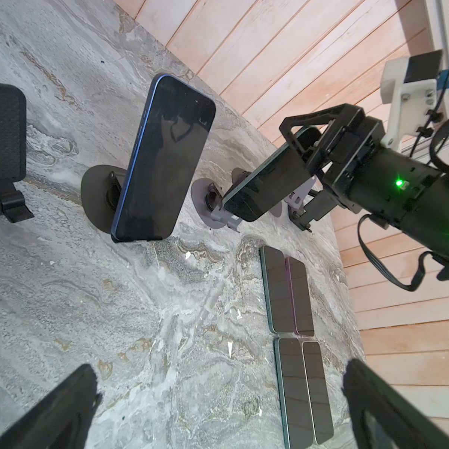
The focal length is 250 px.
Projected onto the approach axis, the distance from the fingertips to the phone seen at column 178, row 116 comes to 17.2 cm.
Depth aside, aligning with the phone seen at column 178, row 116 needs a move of 3.6 cm to the left and 7.2 cm up.
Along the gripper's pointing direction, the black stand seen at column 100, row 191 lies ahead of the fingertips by 20.0 cm.
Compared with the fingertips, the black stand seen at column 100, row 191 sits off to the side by 13.0 cm to the left.
